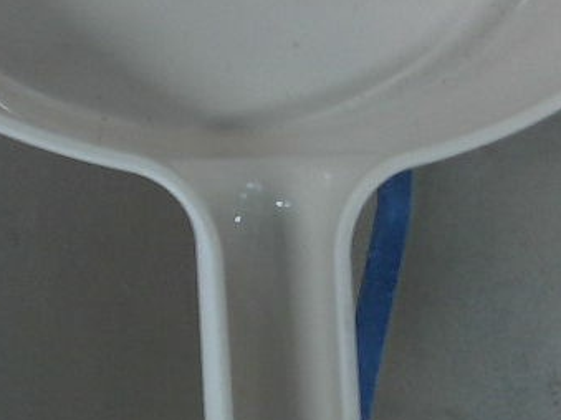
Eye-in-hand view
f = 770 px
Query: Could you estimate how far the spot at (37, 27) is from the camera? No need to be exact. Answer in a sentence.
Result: From the look of it, the spot at (37, 27) is 19 centimeters from the camera.
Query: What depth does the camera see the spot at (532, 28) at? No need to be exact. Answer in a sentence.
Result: The distance between the camera and the spot at (532, 28) comes out to 19 centimeters.
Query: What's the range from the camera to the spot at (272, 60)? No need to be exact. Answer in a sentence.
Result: In camera coordinates, the spot at (272, 60) has a depth of 21 centimeters.
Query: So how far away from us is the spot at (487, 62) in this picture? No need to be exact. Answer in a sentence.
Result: The spot at (487, 62) sits 20 centimeters from the camera.
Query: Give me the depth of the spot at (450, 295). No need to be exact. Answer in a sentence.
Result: The camera depth at the spot at (450, 295) is 22 centimeters.
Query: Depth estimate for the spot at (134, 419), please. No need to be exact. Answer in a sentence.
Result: In camera coordinates, the spot at (134, 419) has a depth of 21 centimeters.
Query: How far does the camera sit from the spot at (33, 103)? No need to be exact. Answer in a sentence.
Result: The distance between the lens and the spot at (33, 103) is 19 centimeters.
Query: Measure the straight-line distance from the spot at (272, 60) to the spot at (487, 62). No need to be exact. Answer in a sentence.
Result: The actual distance between the spot at (272, 60) and the spot at (487, 62) is close to 5 centimeters.
